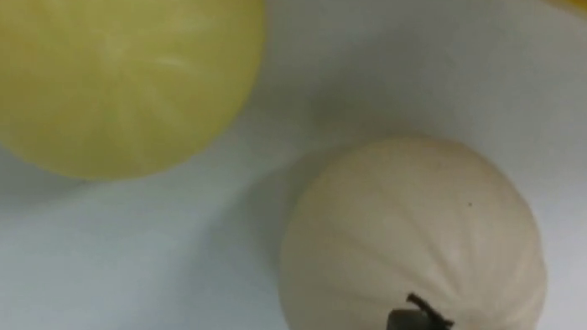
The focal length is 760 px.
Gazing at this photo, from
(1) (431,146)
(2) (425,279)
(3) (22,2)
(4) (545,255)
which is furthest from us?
(4) (545,255)

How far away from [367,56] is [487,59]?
0.085ft

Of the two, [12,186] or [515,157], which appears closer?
[12,186]

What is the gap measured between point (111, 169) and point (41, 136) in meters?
0.01

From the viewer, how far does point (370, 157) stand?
14.8 cm

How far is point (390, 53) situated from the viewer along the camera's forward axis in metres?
0.16

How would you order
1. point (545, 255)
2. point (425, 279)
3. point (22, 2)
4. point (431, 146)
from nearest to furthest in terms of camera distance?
point (22, 2) → point (425, 279) → point (431, 146) → point (545, 255)

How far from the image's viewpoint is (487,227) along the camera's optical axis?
0.14 metres

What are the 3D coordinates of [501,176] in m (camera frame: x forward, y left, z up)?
(0.161, -0.043, -0.002)

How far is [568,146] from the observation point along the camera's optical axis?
0.17 m

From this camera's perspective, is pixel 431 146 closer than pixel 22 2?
No

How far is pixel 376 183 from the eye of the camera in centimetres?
14.0

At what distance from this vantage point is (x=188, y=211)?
15.8cm

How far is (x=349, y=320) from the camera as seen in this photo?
138mm

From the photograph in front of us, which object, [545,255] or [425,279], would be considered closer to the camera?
[425,279]

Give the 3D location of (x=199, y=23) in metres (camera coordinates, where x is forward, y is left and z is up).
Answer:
(0.116, 0.014, 0.022)

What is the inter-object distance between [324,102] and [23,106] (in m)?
0.07

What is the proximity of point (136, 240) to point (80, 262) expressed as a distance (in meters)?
0.01

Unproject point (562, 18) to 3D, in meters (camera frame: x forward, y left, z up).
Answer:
(0.165, -0.056, 0.031)

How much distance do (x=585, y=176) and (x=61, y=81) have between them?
119 mm

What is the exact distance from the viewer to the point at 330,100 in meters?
0.16

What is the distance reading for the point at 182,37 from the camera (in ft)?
0.38

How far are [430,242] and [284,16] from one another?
0.176 ft
